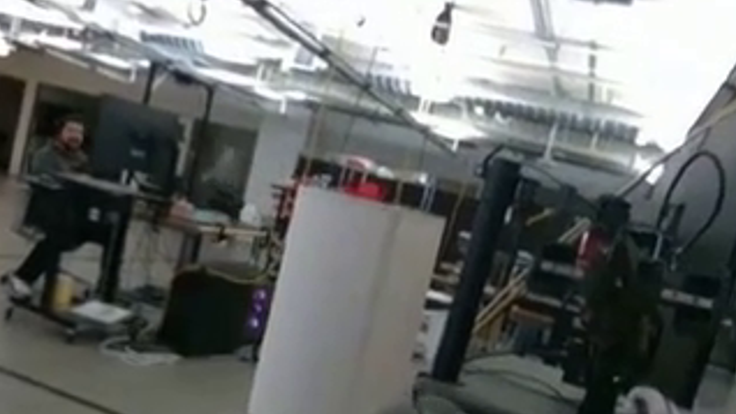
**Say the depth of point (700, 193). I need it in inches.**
45.3 in

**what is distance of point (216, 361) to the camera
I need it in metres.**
4.909 m

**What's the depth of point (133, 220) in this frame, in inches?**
190.9 in

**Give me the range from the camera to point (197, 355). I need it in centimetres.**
497.5 cm

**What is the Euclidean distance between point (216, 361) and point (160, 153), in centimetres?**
142.4 cm

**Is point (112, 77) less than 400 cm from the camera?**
no

